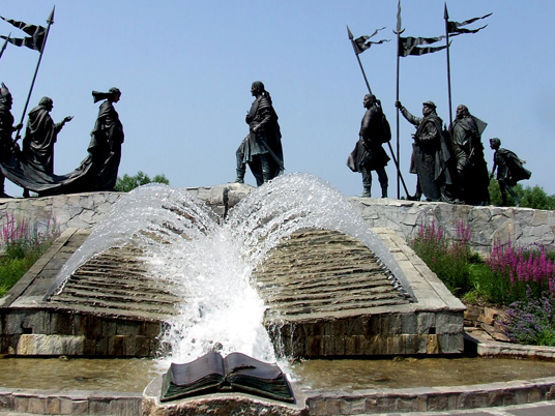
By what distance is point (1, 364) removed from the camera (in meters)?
7.83

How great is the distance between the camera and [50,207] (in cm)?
1678

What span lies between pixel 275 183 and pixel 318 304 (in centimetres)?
527

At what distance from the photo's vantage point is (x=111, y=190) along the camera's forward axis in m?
18.2

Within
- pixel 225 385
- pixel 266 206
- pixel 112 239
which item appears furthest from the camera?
pixel 266 206

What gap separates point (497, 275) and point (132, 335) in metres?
5.82

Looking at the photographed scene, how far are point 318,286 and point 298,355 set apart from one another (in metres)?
1.51

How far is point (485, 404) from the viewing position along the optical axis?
620 centimetres

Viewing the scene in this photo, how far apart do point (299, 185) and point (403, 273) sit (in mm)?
3255

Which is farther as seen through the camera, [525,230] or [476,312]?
[525,230]

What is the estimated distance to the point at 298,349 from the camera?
8380mm

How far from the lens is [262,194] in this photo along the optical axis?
14.4 m

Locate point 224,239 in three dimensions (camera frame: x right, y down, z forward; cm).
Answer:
(-88, 52, 1223)

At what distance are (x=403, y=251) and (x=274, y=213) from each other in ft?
9.68

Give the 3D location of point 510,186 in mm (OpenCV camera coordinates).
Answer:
(5840, -531, 18566)

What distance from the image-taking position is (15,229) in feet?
52.1

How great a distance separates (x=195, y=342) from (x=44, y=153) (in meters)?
11.1

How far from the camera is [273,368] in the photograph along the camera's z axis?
4489 millimetres

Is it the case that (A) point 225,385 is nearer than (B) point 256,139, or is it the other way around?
(A) point 225,385

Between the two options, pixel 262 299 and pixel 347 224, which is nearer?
pixel 262 299

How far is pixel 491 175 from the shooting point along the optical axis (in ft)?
60.2

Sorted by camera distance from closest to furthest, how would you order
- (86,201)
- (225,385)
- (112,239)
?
1. (225,385)
2. (112,239)
3. (86,201)

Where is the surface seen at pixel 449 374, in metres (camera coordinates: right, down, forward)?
(1.78, 1.72, 7.67)
